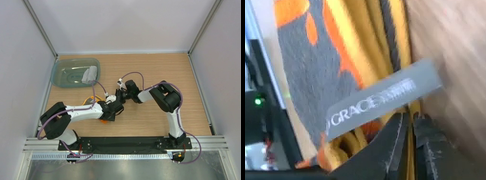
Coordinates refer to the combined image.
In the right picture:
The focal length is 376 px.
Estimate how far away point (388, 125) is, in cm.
12.7
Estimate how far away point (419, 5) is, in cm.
14.4
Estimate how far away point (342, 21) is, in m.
0.155
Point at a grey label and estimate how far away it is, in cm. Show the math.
Pixel: (383, 96)
Opposite edges: (374, 84), (388, 113)
Apparent span = √((388 − 374)² + (113 − 84)²) = 32 px
Physical span ≈ 1.2 cm
Distance from the camera = focal length × physical span / apparent span = 376 × 1.2 / 32 = 14.1 cm
